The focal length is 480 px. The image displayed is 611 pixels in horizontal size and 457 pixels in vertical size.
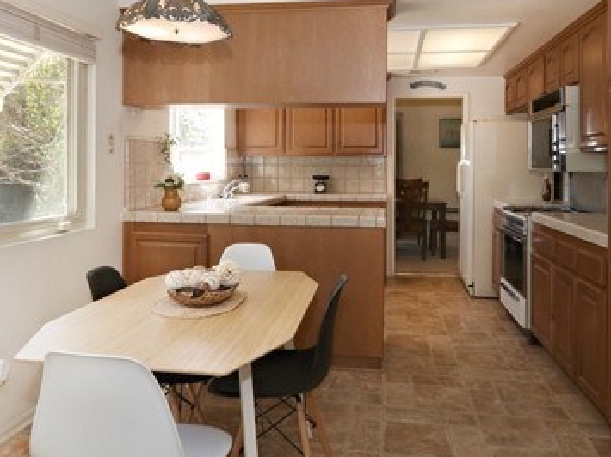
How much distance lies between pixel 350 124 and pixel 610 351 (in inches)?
138

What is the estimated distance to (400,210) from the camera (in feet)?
20.6

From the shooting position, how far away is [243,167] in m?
5.61

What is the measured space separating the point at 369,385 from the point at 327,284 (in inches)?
24.5

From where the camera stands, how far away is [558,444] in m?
2.30

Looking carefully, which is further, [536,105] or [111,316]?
[536,105]

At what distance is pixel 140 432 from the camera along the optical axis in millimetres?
1172

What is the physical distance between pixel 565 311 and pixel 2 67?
3.24 m

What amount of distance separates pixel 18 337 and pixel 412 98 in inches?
176

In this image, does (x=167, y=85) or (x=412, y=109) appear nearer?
(x=167, y=85)

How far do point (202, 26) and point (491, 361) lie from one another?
2675mm

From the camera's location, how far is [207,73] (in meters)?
3.03

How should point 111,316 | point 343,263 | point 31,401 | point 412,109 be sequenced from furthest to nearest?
point 412,109 → point 343,263 → point 31,401 → point 111,316

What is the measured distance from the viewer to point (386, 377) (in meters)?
3.00

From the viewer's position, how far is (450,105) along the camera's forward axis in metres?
8.41

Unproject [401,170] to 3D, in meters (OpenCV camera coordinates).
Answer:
(1.76, -1.08, 8.74)

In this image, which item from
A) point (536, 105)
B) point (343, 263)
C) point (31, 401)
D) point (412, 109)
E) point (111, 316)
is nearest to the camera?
point (111, 316)

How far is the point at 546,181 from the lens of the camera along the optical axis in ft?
14.7

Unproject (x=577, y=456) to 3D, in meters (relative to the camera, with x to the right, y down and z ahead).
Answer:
(1.18, 0.97, 2.21)

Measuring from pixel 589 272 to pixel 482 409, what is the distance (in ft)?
2.93

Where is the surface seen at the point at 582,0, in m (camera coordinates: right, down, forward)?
(1.72, -1.42, 2.86)

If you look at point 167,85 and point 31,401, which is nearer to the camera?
point 31,401

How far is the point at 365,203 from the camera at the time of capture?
17.3 feet
